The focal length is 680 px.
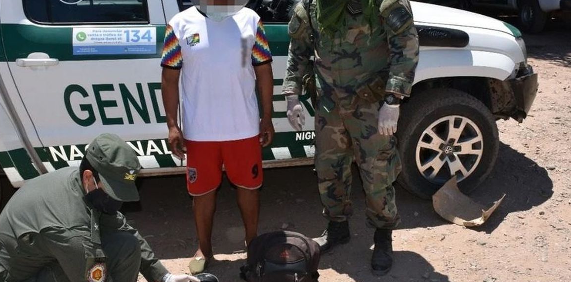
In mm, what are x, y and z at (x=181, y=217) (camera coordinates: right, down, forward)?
(-719, 526, 4736)

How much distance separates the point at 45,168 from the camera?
411 centimetres

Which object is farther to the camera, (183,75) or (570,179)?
(570,179)

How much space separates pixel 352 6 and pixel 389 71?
40cm

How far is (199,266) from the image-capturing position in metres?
3.92

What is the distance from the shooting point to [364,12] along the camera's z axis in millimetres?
3573

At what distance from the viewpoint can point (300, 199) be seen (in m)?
4.94

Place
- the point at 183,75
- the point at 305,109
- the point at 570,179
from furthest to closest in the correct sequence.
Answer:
the point at 570,179 → the point at 305,109 → the point at 183,75

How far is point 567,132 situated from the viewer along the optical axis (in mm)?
5979

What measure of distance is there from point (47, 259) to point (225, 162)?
1205mm

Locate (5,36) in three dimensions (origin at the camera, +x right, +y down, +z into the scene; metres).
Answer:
(-1.58, -0.59, 3.85)

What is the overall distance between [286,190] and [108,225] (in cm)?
235

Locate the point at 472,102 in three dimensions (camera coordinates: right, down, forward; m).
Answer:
(1.25, -0.25, 4.55)

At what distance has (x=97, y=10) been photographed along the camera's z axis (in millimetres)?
3971

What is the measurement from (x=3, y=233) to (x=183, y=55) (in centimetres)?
128

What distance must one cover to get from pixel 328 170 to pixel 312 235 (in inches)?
25.2

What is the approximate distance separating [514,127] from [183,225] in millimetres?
3258

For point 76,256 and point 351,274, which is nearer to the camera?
point 76,256

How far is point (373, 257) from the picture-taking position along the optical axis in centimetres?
399

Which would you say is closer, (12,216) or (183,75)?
(12,216)

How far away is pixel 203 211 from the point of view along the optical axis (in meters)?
3.87

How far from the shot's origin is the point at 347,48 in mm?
3681

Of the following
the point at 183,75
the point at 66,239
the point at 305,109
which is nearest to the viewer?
the point at 66,239
